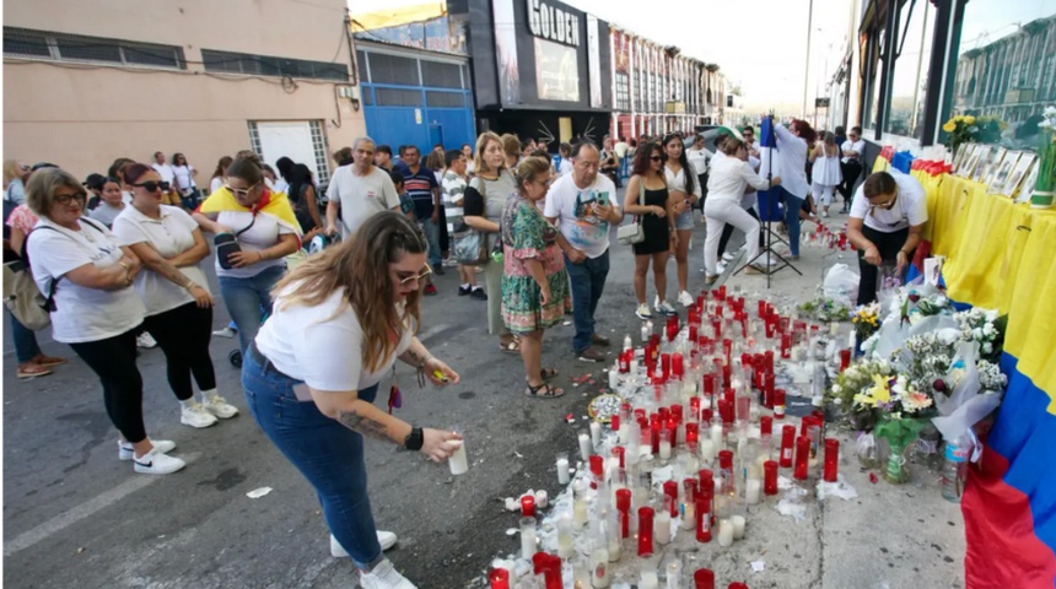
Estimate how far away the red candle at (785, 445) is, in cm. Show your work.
Opposite edges: (788, 424), (785, 467)
True span ≈ 23.0 cm
Apparent span = √((788 − 785)² + (467 − 424)²) = 43 px
Focal length ≈ 550 px
Distance from the camera = focal length × true span ÷ apparent span = 550 × 23.0 ÷ 43 = 294.2 cm
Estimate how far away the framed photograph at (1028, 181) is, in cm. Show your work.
Opposite edges: (1038, 159), (1018, 202)
True span ≈ 27.0 cm
Apparent span = √((1038 − 1018)² + (202 − 159)²) = 47 px
Distance from the camera = focal length × true span ÷ apparent span = 550 × 27.0 ÷ 47 = 316.0 cm
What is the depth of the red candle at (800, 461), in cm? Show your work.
Opposite edges: (804, 435), (800, 481)
True span ≈ 23.4 cm
Apparent span = √((804 − 800)² + (481 − 435)²) = 46 px
Distance from the camera = focal length × true span ÷ apparent span = 550 × 23.4 ÷ 46 = 279.8 cm
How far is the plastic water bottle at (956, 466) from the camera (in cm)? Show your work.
Opposite edges: (958, 441), (951, 501)
True span ≈ 28.4 cm
Apparent span = √((958 − 951)² + (501 − 441)²) = 60 px
Distance from the camera = focal length × true span ÷ apparent span = 550 × 28.4 ÷ 60 = 260.3 cm
